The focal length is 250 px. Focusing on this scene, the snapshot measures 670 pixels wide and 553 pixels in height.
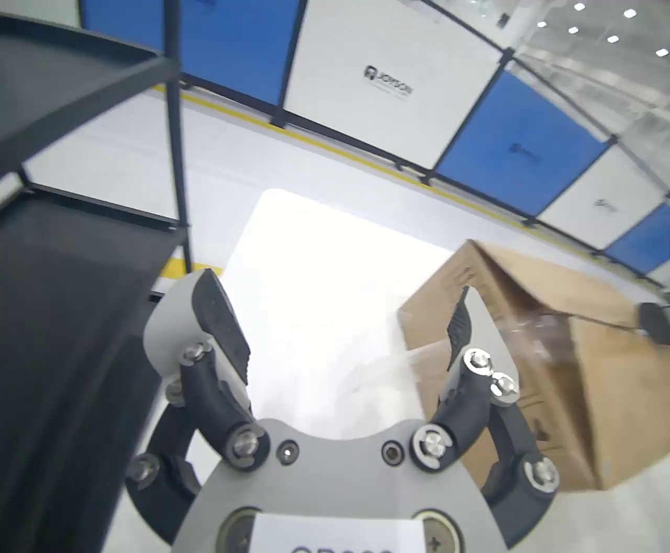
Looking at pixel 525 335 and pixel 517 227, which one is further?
pixel 517 227

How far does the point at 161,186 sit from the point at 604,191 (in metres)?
4.05

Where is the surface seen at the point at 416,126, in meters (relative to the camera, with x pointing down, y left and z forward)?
(-1.296, -0.642, 2.119)

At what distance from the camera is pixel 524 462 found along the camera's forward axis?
0.06 m

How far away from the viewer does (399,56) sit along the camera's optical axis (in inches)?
68.67

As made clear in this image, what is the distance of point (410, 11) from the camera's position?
1546mm

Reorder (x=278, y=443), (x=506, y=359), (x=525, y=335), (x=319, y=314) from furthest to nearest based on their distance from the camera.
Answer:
(x=319, y=314), (x=525, y=335), (x=506, y=359), (x=278, y=443)

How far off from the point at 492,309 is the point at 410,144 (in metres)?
2.38

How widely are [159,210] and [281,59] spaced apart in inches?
58.23

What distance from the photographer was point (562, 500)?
0.29 metres

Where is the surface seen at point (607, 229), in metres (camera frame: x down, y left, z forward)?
(-0.599, -3.369, 2.924)

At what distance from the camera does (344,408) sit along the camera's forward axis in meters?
0.28

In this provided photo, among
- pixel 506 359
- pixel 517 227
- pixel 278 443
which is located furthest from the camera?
pixel 517 227

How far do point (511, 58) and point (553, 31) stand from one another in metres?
2.47

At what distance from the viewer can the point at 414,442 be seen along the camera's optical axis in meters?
0.06

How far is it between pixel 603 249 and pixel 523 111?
2578 millimetres

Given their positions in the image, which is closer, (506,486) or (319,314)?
(506,486)

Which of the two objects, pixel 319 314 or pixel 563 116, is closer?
pixel 319 314

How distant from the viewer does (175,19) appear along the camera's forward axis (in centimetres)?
31.6

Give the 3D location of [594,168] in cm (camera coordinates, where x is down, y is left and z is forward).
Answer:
(-110.7, -258.0, 235.1)

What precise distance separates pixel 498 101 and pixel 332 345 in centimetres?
258.7

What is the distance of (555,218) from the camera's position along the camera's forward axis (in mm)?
2837

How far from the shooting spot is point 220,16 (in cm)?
153.9
